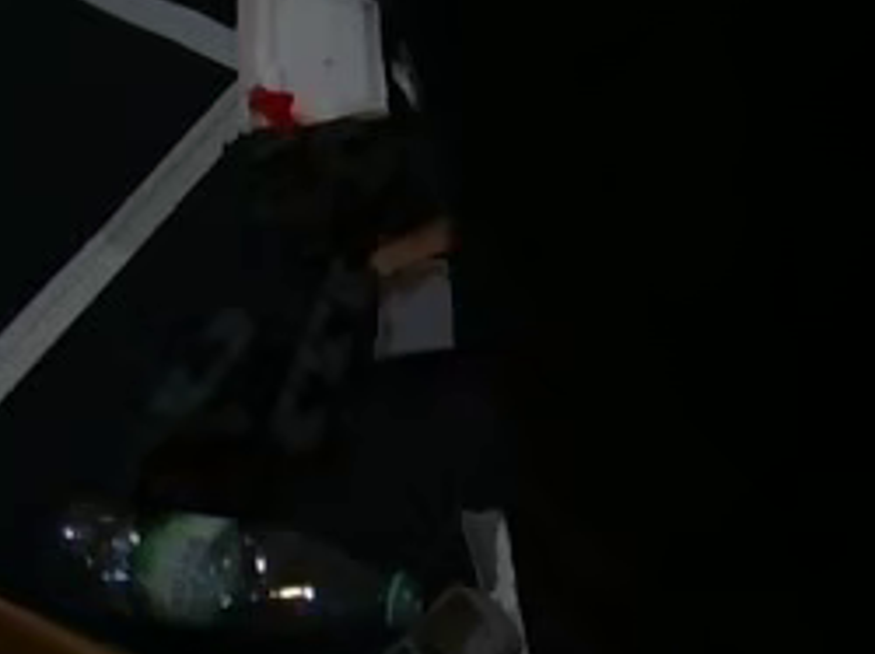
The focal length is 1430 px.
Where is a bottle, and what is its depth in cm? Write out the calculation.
Position in the image: (173, 571)
Edges: (54, 553), (419, 599)
Size in the image = √((419 - 54)² + (599 - 553)²) = 368 px
Physical size ≈ 19.7 cm
Distance from the camera = focal length · physical size / size in the image = 1430 · 19.7 / 368 = 76.6 cm
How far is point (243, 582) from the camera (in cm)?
71.7
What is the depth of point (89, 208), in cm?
92.1
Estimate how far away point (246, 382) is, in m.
0.80
